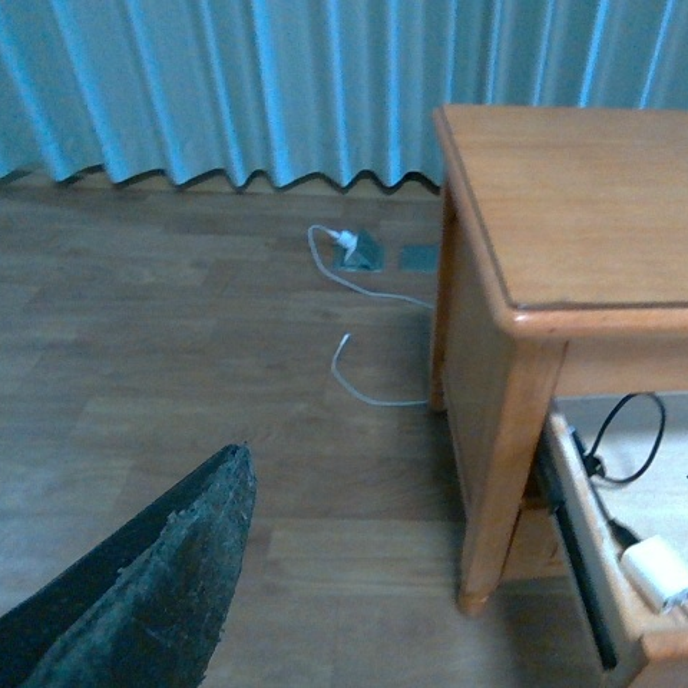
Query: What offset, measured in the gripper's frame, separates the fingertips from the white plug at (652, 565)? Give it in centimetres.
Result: Move the gripper 16.1 centimeters right, 28.6 centimeters down and 21.1 centimeters forward.
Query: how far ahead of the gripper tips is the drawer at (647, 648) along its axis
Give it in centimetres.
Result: The drawer at (647, 648) is 10.5 centimeters ahead.
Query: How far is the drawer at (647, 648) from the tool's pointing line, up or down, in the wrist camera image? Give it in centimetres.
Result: Offset is 22.3 centimeters down.
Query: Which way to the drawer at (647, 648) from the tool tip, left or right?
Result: Looks like right.
